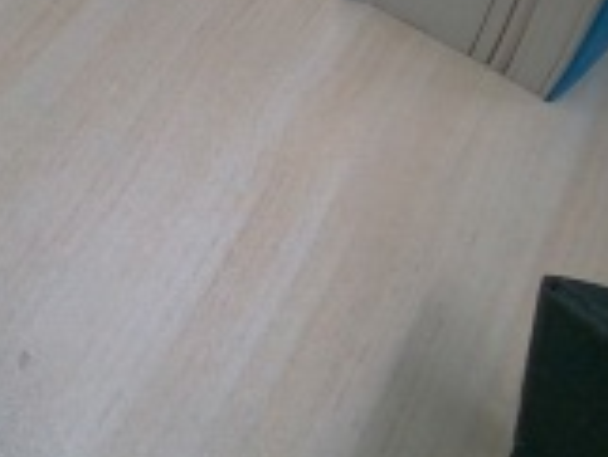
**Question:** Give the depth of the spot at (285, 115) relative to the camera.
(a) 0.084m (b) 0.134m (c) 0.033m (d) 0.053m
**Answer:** b

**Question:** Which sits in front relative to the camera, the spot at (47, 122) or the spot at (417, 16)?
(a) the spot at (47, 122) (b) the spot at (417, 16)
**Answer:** a

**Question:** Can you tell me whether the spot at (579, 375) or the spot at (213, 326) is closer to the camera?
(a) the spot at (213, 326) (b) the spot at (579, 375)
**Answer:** b

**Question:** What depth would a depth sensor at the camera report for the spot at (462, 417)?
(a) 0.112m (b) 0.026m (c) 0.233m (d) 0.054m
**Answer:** a

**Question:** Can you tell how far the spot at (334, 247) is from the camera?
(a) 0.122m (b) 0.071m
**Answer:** a

